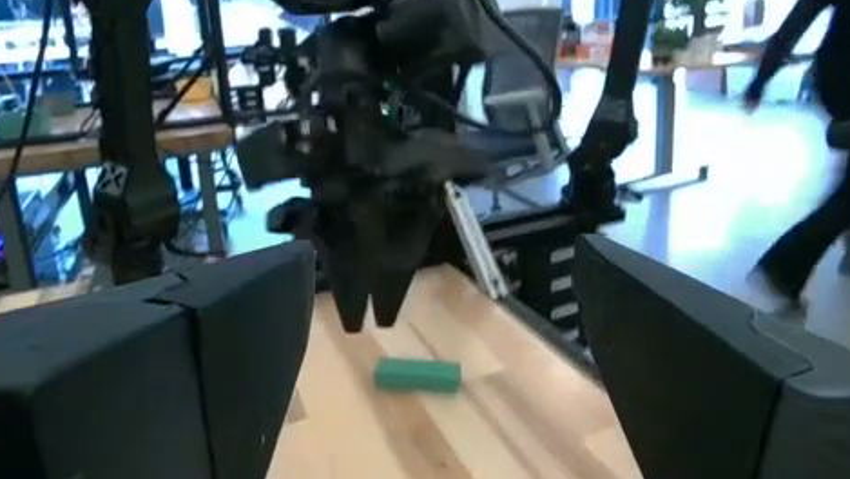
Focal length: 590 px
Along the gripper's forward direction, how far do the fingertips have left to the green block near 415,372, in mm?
323 mm

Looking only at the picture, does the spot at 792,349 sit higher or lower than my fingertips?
lower

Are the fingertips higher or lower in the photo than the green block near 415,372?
higher

